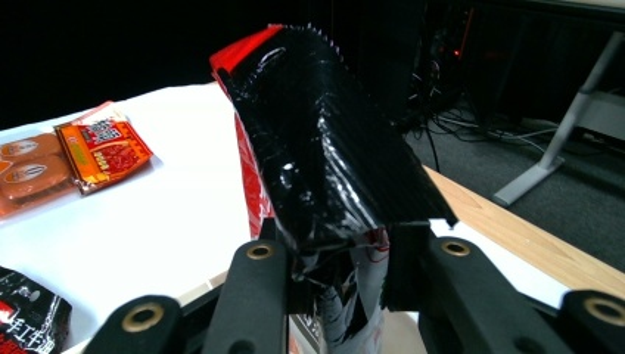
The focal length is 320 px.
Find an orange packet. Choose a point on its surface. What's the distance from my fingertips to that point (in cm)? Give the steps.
Where the fingertips would meet: at (337, 195), depth ~ 11.2 cm
Orange packet: at (106, 151), depth ~ 41.5 cm
Forward = object depth - fingertip depth = 41.5 - 11.2 = 30.3 cm
Right of the fingertips ~ -27.6 cm
Down from the fingertips ~ -4.0 cm
Total distance = sqrt(forward**2 + right**2 + down**2) = sqrt(30.3**2 + (-27.6)**2 + (-4.0)**2) = 41.2 cm
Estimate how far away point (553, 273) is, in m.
0.29
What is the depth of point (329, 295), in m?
0.07
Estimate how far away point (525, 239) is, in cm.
31.8
